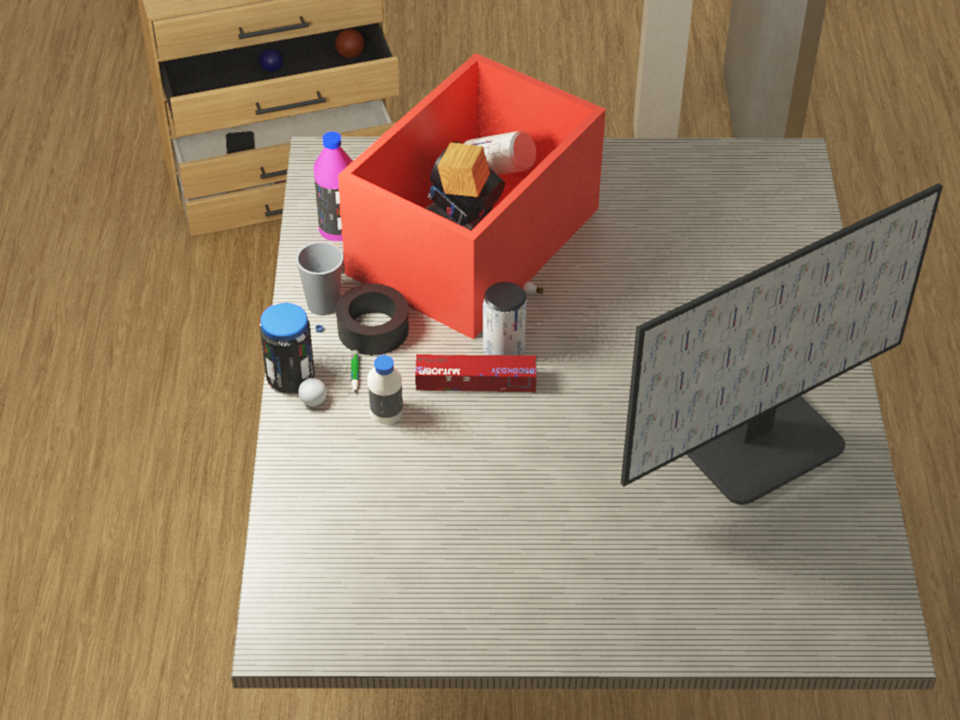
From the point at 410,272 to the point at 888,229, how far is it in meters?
0.77

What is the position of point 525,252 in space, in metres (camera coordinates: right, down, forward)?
(0.074, -0.175, 2.850)

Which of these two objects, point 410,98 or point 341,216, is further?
point 410,98

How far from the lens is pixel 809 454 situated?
8.698ft

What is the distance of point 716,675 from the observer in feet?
7.86

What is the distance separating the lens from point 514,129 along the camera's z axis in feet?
9.89

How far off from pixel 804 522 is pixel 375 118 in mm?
2004

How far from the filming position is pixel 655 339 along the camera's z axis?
231.9cm

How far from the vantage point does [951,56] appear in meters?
4.62

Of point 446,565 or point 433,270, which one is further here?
point 433,270

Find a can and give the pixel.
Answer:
(508, 151)

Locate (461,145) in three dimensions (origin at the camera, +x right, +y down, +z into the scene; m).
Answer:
(-0.030, -0.347, 2.841)

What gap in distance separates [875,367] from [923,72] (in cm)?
108.4

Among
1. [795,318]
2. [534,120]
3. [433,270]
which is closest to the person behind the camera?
[795,318]

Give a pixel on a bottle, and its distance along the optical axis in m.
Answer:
[330, 186], 2.886 m

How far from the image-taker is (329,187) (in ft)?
9.47

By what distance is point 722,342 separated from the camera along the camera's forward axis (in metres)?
2.42

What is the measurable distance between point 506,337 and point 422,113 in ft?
1.37

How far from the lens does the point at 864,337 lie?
263.8 centimetres
